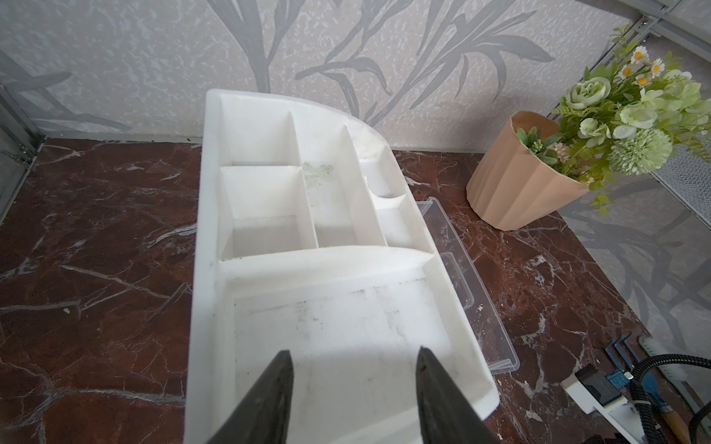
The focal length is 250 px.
1. How far ahead of your fingertips is the white organizer seen at (x=322, y=278), counting only the way the gripper faces?
[A] 0.083 m
[B] 0.053 m
A
2. Which way should I jog the tool to line it up with the white organizer seen at (x=322, y=278), left or right?
[A] right
[B] left
B
